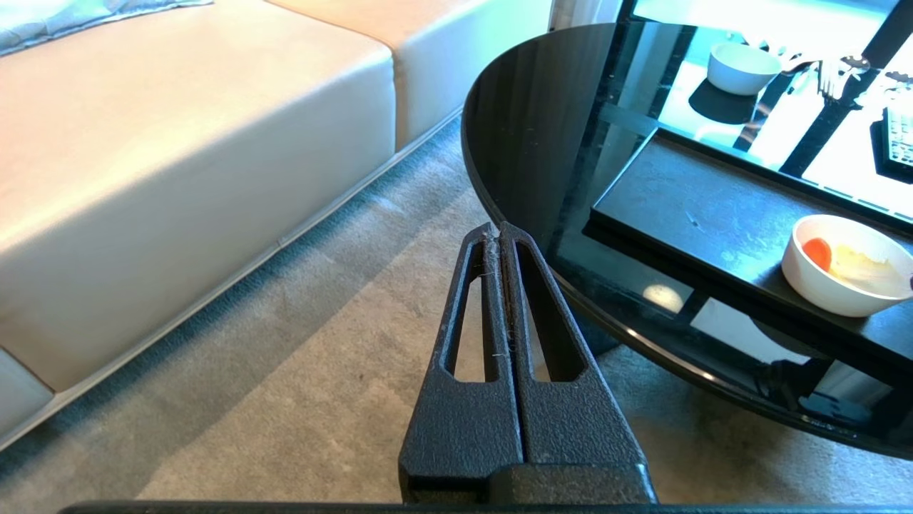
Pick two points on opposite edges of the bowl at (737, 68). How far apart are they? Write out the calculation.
Physical span ≈ 10.5 cm
Endpoints: (709, 62), (772, 77)
Span in pixels = √((772 − 709)² + (77 − 62)²) = 65 px
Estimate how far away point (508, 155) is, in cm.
65.3
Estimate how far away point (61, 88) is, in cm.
71.4
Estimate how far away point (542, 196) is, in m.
0.60
